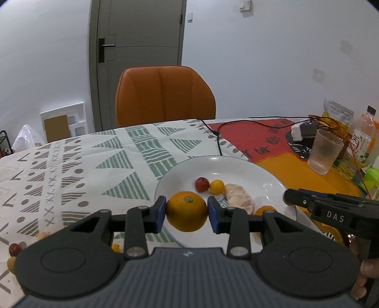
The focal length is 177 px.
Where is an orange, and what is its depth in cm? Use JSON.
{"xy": [186, 211], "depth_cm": 12.6}
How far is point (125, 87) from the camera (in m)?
0.613
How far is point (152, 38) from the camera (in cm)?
132.2
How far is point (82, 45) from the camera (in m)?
1.067
